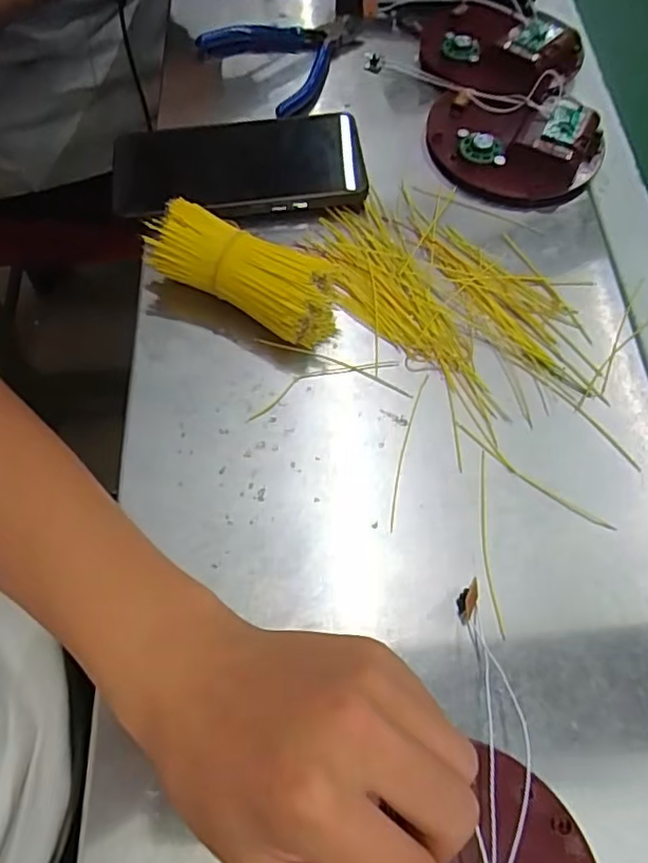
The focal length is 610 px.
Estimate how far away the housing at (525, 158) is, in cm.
40.4
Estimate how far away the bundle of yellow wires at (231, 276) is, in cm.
35.2
